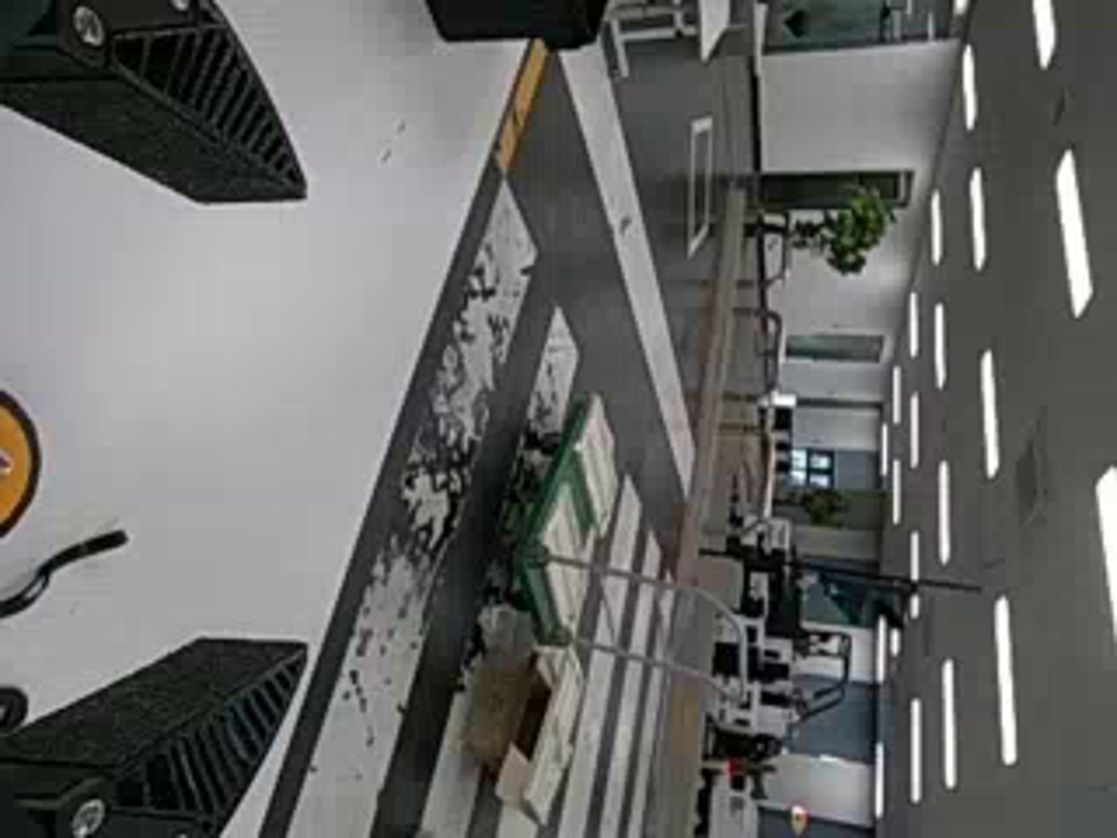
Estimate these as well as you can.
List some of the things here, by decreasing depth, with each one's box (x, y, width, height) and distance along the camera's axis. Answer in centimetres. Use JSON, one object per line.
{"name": "green potted plant", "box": [803, 489, 45, 38], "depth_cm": 1328.2}
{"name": "green potted plant", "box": [792, 185, 102, 91], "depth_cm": 854.7}

